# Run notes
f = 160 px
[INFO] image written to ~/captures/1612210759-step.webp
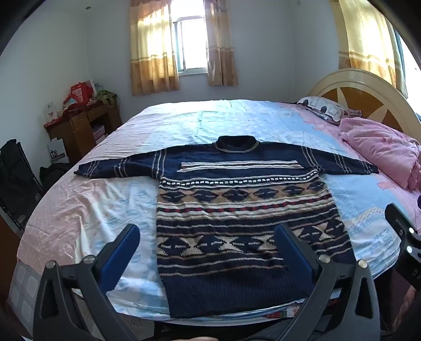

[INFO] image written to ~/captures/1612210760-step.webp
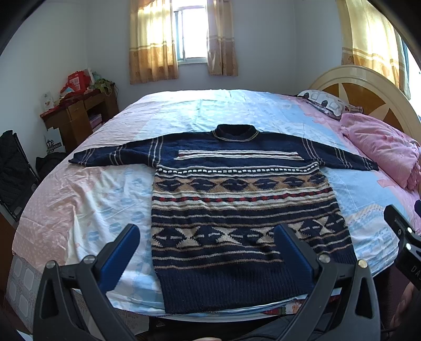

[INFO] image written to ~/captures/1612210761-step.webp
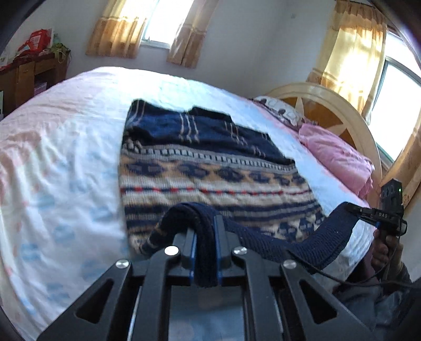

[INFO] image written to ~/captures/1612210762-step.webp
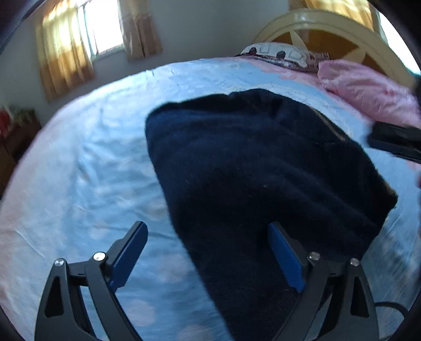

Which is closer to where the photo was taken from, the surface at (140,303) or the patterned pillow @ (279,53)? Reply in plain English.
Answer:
It looks like the surface at (140,303) is nearer.
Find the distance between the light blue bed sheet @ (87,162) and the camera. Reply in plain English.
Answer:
Roughly 10.1 inches from the viewpoint.
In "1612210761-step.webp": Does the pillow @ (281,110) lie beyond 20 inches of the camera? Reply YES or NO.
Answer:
YES
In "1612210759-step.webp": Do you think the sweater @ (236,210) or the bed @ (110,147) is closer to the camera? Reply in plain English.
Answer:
Closer: the sweater
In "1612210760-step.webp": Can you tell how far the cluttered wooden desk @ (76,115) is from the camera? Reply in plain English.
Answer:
Its depth is about 48.7 inches.
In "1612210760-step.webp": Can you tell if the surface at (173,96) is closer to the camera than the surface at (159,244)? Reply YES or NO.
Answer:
NO
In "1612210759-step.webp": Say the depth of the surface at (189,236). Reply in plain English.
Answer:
The depth is 11.0 inches.
